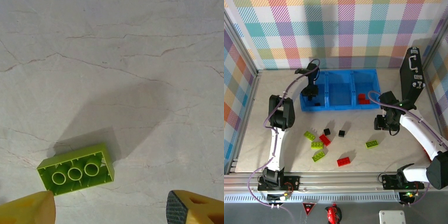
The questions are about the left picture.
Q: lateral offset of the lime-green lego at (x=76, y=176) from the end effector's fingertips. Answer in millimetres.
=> left by 30
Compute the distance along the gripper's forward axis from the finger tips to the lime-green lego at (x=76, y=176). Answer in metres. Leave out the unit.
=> 0.096
